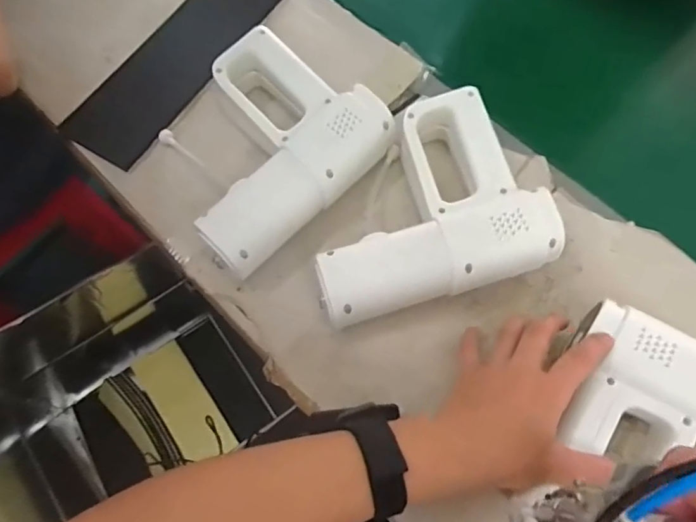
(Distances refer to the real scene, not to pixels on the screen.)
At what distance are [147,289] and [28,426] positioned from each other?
1.280ft

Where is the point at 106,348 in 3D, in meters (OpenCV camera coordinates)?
(-0.537, 0.194, 1.103)

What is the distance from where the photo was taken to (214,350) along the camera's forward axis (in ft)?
3.924

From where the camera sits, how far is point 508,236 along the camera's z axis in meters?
0.412

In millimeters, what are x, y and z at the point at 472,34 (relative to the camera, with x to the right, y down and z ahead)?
(198, -360, 787)

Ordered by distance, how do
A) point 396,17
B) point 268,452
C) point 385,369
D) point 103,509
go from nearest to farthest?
point 103,509
point 268,452
point 385,369
point 396,17

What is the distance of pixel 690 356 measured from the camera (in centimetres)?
37.7

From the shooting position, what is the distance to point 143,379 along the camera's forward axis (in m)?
1.066

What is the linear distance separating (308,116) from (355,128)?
2.11 inches

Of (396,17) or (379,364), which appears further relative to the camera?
(396,17)

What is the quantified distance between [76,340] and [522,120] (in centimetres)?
90.7

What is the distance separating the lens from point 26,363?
0.884 metres

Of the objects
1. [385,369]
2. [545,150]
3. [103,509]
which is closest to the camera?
[103,509]

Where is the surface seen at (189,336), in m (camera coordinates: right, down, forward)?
(-0.381, 0.180, 1.187)

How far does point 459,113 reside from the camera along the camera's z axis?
472 mm

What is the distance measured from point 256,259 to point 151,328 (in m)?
0.827

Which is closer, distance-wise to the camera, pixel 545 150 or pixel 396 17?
pixel 396 17

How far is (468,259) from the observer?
1.328ft

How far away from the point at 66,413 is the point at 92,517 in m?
0.971

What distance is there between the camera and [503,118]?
2.758ft

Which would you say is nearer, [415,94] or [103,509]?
[103,509]

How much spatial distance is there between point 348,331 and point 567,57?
63.5cm

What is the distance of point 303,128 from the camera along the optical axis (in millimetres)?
475
